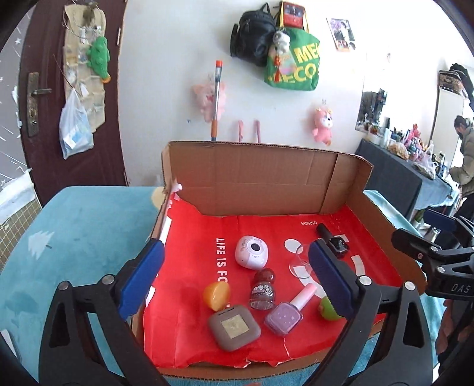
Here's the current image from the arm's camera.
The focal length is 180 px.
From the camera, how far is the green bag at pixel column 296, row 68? ~80 centimeters
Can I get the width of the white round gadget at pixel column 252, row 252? ~5 centimeters
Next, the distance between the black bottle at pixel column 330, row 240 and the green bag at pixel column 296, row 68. ~93 centimeters
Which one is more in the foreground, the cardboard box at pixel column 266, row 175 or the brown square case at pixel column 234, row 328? the brown square case
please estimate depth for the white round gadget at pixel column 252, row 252 ~23 centimeters
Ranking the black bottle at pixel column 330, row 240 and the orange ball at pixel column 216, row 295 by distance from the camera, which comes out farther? the black bottle
